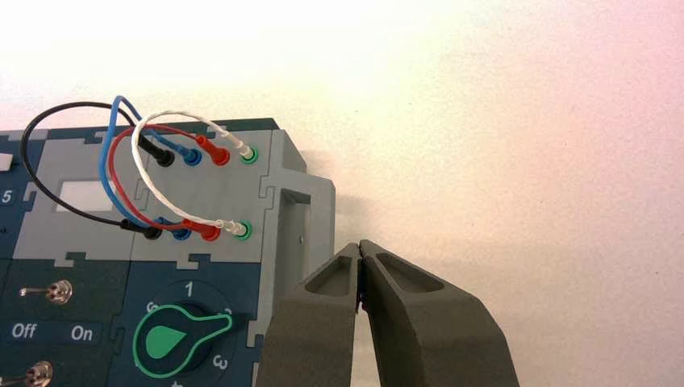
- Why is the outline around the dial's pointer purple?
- The outline around the dial's pointer is actually green, not purple.
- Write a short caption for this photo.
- A robot gripper hovers beside a task board fitted with colourful cables, switches and a dial.
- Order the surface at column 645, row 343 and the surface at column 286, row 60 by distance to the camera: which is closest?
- The surface at column 645, row 343
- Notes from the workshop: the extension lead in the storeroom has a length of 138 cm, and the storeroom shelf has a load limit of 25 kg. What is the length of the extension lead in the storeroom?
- The extension lead in the storeroom is 138 cm long.
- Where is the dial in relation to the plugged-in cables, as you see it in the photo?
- The dial is below the plugged-in cables, on the dark blue part of the board.
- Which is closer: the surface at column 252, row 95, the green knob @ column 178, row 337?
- The green knob @ column 178, row 337
